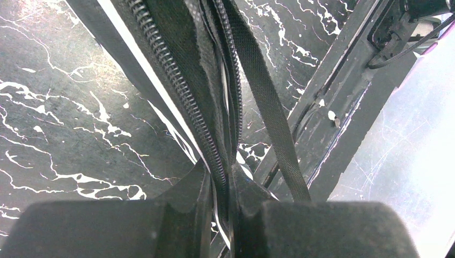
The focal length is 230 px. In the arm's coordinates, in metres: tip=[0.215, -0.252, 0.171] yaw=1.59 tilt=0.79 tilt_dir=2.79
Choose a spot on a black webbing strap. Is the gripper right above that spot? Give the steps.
Black webbing strap: pixel (237, 22)
Where the gripper would land: (179, 127)
Error right in the picture ~ -0.008 m (measured in the arm's xy plane; from this camera angle, the point appears right of the landing spot)
Error up in the picture ~ 0.070 m
Picture right, in the arm's axes = (cos(yaw), sin(yaw)) = (cos(1.59), sin(1.59)) = (-0.019, 1.000)
Picture up, in the arm's axes = (-sin(yaw), cos(yaw)) = (-1.000, -0.019)
Move = error right * picture right + error up * picture up = -0.008 * (-0.019, 1.000) + 0.070 * (-1.000, -0.019) = (-0.070, -0.009) m
Goal = tip + move = (0.215, -0.252) + (-0.070, -0.009) = (0.145, -0.261) m
Distance to move = sqrt((-0.070)**2 + (-0.009)**2) = 0.071 m
Lined up (within 0.02 m)? 0.071 >= 0.02, so no
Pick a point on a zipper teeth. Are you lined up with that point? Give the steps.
Zipper teeth: pixel (144, 13)
Where the gripper would land: (179, 127)
Error right in the picture ~ -0.045 m
Error up in the picture ~ 0.065 m
Picture right, in the arm's axes = (cos(yaw), sin(yaw)) = (cos(1.59), sin(1.59)) = (-0.019, 1.000)
Picture up, in the arm's axes = (-sin(yaw), cos(yaw)) = (-1.000, -0.019)
Move = error right * picture right + error up * picture up = -0.045 * (-0.019, 1.000) + 0.065 * (-1.000, -0.019) = (-0.064, -0.046) m
Goal = tip + move = (0.215, -0.252) + (-0.064, -0.046) = (0.151, -0.298) m
Distance to move = sqrt((-0.064)**2 + (-0.046)**2) = 0.079 m
Lined up (within 0.02 m)? 0.079 >= 0.02, so no
